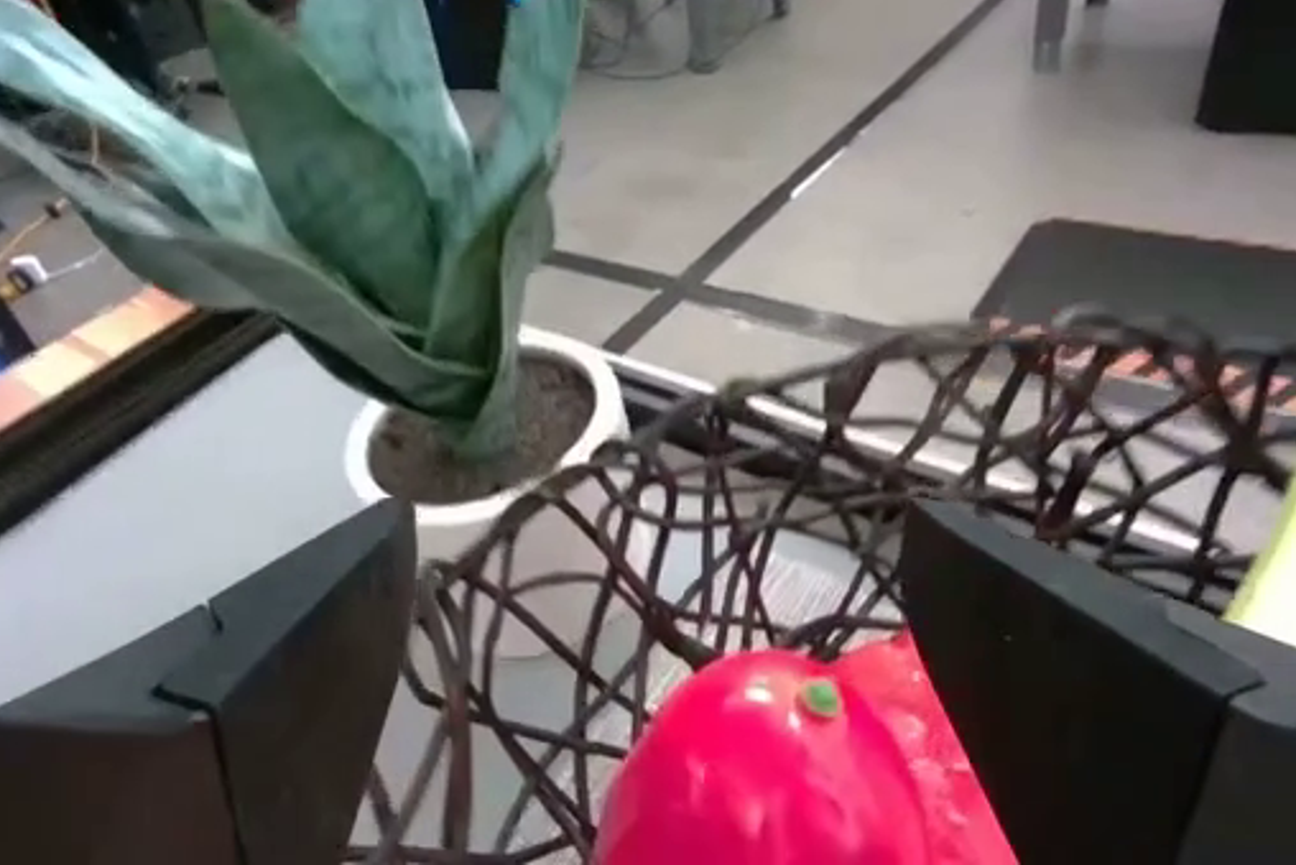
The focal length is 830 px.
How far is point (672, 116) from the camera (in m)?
2.753
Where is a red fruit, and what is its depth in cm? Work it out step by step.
Location: (764, 779)
Opposite edges: (628, 757), (901, 757)
Size in pixels = 901 - 628 = 273 px
Real size: about 4.3 cm
Depth = focal length * real size / size in pixels = 830 * 4.3 / 273 = 13.1 cm
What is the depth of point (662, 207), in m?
2.275
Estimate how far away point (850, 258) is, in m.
1.908
